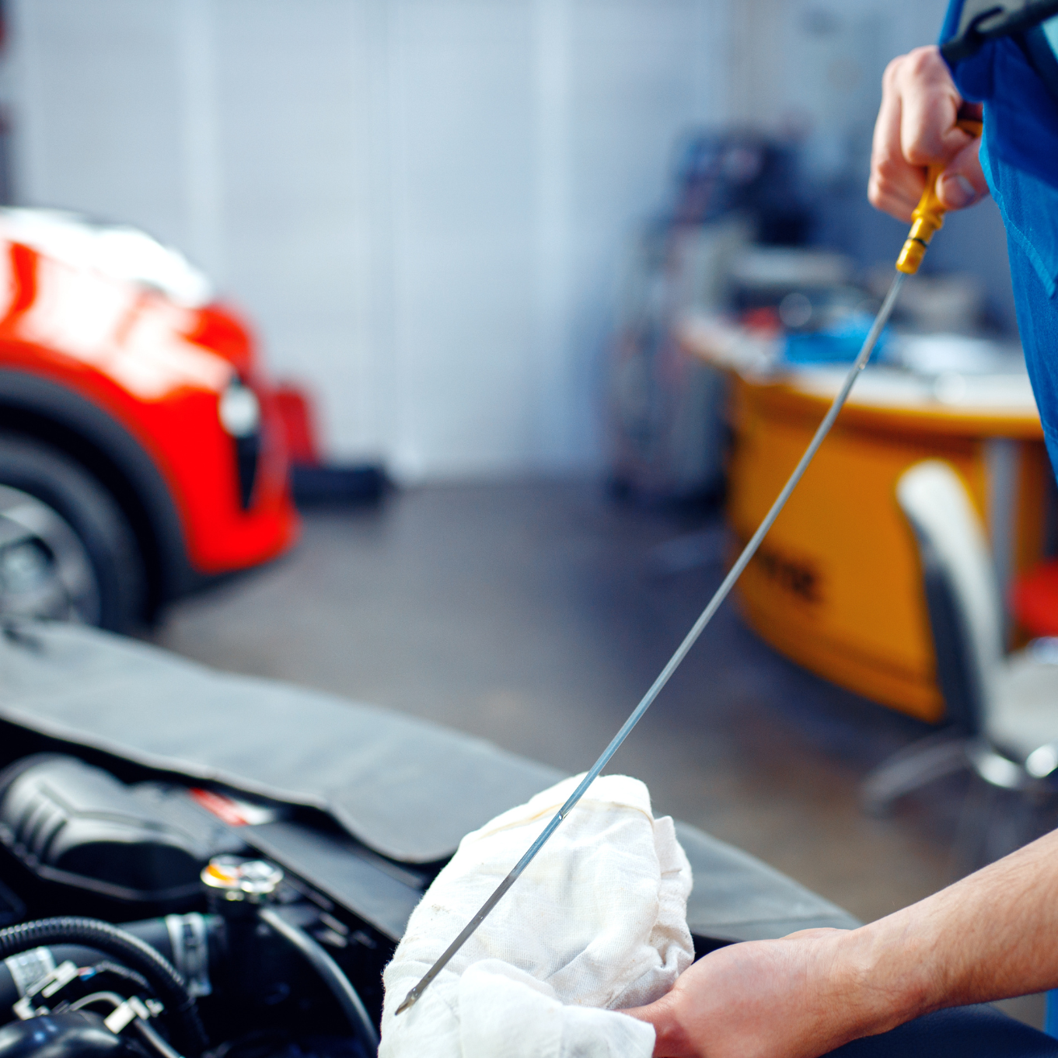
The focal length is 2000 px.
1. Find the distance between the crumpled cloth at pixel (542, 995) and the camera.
87 centimetres
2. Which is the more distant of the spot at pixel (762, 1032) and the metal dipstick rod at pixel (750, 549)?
the metal dipstick rod at pixel (750, 549)
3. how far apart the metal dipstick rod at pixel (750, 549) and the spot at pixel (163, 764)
57 centimetres
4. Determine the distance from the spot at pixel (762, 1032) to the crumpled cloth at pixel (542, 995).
11 centimetres
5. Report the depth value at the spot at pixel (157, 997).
118 centimetres
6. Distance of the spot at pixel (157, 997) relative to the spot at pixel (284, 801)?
21 centimetres
